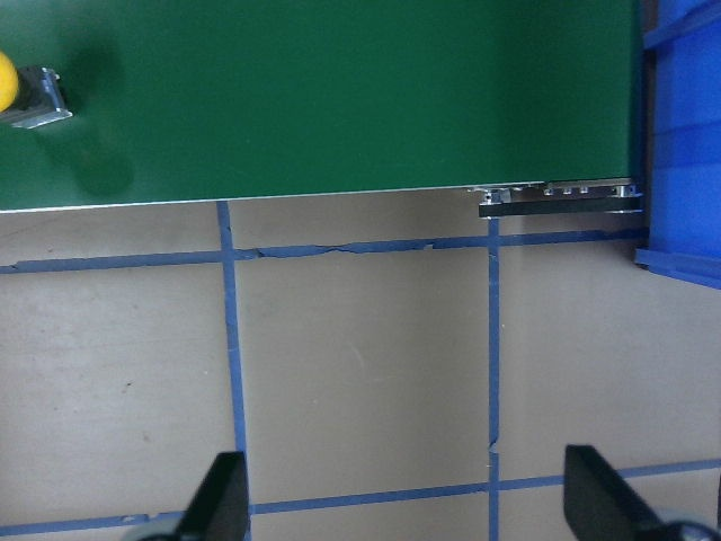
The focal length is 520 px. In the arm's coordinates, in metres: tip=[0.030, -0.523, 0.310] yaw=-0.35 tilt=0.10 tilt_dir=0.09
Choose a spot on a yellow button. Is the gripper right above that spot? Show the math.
Yellow button: pixel (8, 73)
Going straight down, the gripper lands at: (345, 311)
Offset right in the image ~ -0.207 m
Offset up in the image ~ 0.173 m
Image right, in the arm's axes = (cos(yaw), sin(yaw)) = (cos(-0.35), sin(-0.35)) = (0.939, -0.343)
Image up, in the arm's axes = (-sin(yaw), cos(yaw)) = (0.343, 0.939)
Move = offset right * image right + offset up * image up = -0.207 * (0.939, -0.343) + 0.173 * (0.343, 0.939) = (-0.135, 0.233) m
Goal = tip + move = (0.030, -0.523) + (-0.135, 0.233) = (-0.105, -0.290) m
Distance to move = sqrt((-0.135)**2 + 0.233**2) = 0.269 m
Lined up (within 0.02 m)? 0.269 >= 0.02, so no
